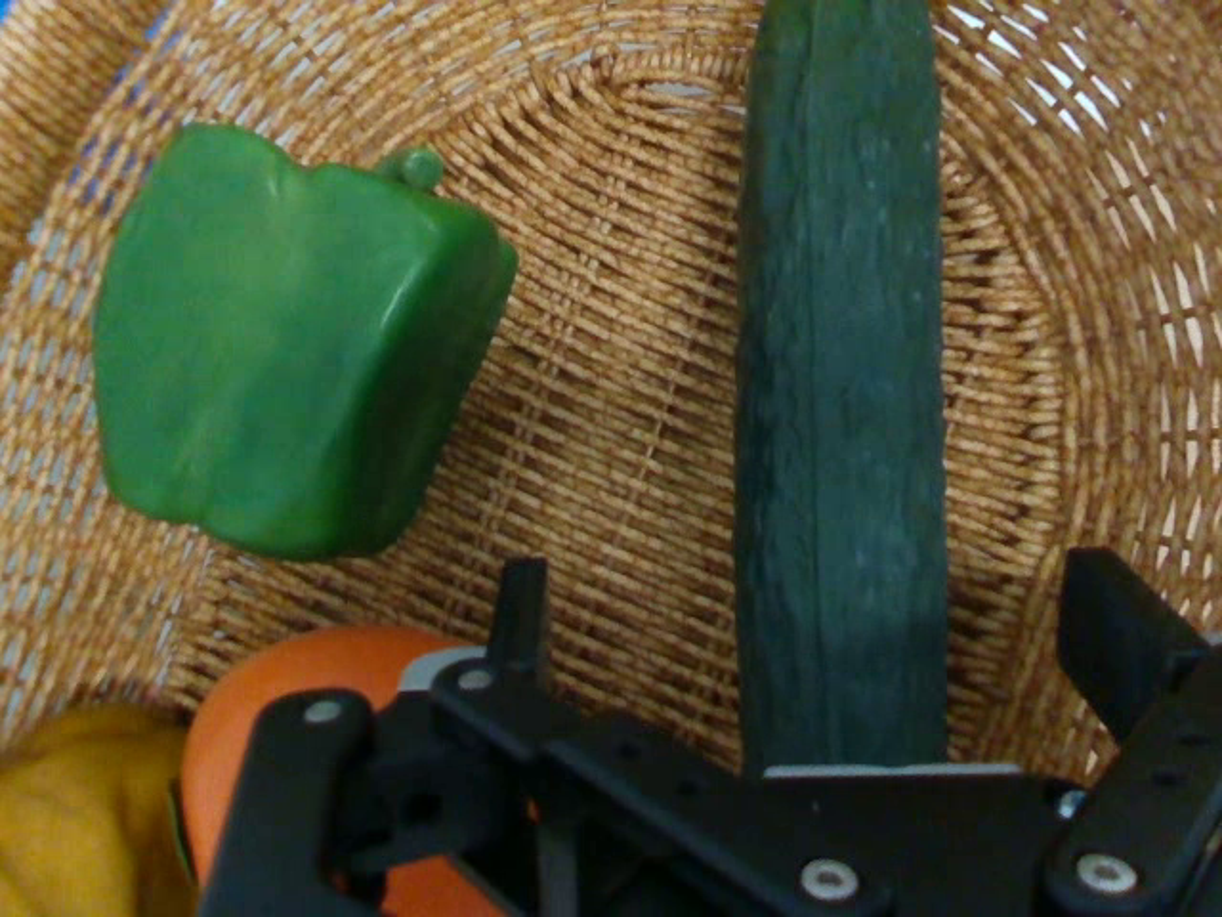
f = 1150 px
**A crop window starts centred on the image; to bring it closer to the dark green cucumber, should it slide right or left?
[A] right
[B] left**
A

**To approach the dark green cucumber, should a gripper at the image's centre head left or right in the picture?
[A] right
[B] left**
A

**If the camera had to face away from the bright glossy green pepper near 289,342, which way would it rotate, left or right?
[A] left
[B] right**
B

